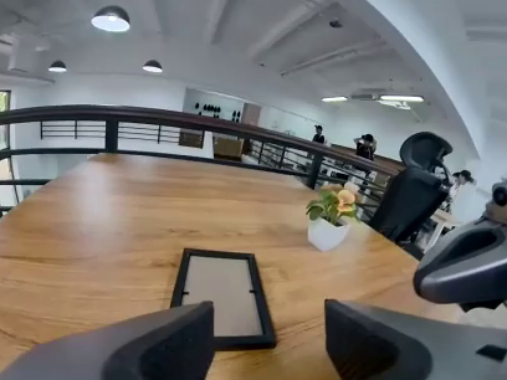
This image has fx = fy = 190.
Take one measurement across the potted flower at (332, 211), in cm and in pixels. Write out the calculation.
True span ≈ 13.1 cm
Opposite edges: (332, 185), (332, 247)
Apparent span = 247 − 185 = 62 px
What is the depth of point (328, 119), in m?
5.735
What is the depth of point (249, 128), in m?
0.993
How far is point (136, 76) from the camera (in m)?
3.704
